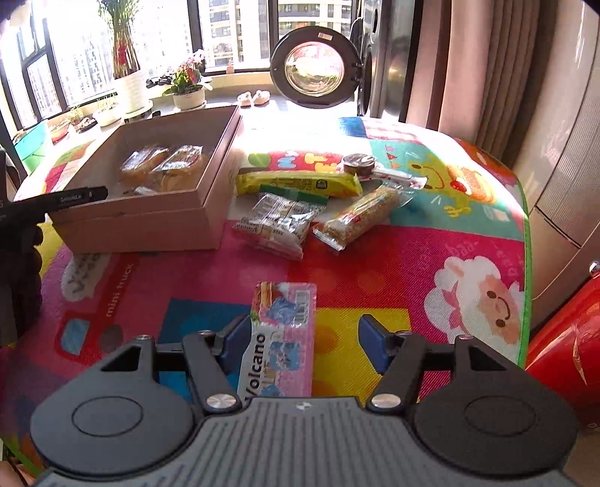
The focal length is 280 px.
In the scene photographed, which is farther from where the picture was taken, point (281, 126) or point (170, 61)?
point (170, 61)

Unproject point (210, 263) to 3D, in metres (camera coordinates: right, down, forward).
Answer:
(-0.084, 0.010, 0.245)

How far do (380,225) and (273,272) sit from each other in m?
0.12

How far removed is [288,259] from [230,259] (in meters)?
0.05

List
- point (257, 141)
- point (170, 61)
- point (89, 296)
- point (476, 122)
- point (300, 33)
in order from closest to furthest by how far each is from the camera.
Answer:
point (89, 296) → point (257, 141) → point (476, 122) → point (300, 33) → point (170, 61)

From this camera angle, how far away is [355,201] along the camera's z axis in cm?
29.4

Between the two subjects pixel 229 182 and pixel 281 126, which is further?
pixel 281 126

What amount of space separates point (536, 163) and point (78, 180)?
0.80 meters

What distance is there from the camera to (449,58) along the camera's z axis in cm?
42.9

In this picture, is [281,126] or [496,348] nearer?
[496,348]

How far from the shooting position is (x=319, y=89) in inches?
54.34

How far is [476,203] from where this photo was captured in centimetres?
31.4

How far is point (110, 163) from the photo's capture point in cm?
31.0

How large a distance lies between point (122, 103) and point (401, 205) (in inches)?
101.88

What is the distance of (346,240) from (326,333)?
0.08 m

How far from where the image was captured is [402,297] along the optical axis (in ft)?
0.73

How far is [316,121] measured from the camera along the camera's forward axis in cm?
43.2

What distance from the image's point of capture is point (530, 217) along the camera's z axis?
1.451 feet

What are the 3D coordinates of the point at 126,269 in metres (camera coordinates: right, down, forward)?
(-0.178, 0.017, 0.241)

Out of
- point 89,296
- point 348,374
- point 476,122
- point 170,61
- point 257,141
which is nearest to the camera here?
point 348,374

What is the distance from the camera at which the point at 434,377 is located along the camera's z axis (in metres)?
0.16

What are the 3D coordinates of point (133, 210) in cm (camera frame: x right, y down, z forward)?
(-14.8, -3.6, 20.9)

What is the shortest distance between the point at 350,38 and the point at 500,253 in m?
2.01
